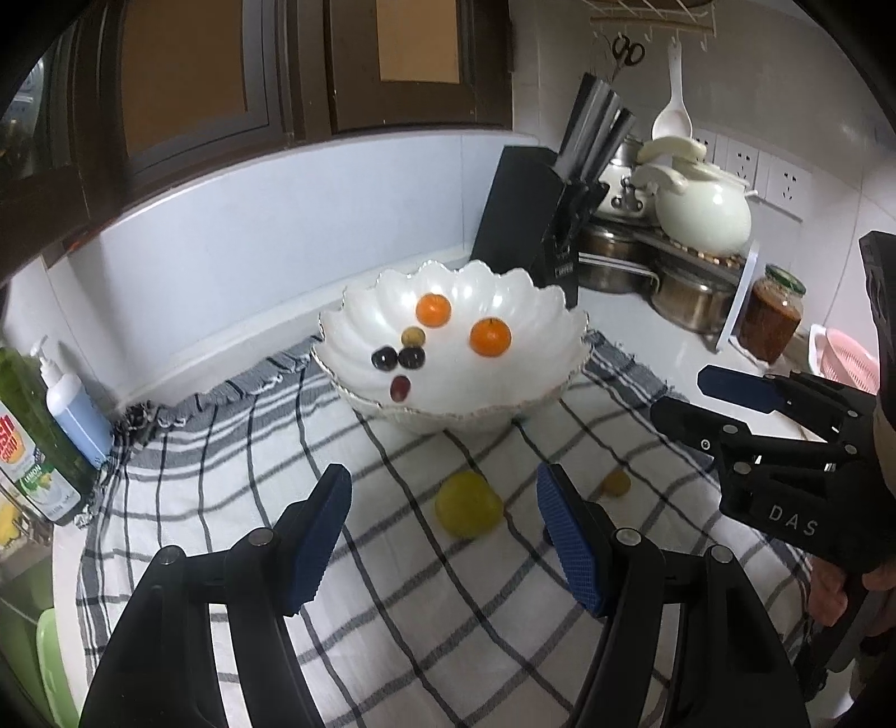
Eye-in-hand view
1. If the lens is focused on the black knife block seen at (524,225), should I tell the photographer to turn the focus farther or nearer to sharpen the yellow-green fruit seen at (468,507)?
nearer
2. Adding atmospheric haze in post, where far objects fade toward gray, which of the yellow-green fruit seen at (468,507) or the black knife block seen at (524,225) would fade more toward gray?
the black knife block
